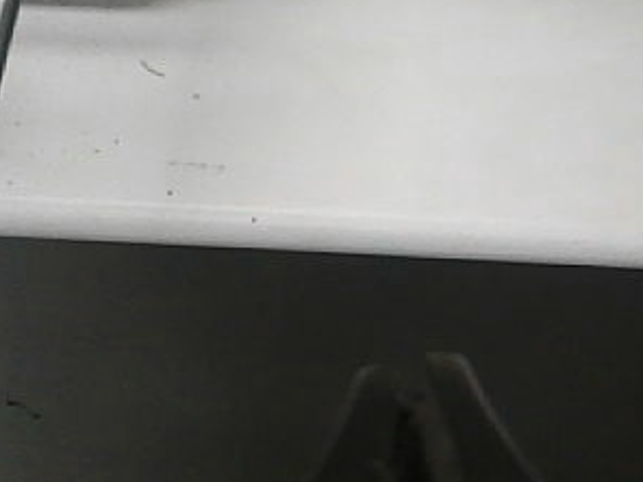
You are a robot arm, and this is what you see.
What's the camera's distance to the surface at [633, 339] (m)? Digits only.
1.031
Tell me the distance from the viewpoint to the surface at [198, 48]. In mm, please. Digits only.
397
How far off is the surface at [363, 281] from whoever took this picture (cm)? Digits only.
100.6
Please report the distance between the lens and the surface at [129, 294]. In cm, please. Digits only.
110.2
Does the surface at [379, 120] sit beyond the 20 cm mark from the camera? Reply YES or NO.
YES
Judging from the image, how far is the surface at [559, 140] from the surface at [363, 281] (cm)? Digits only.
64.4
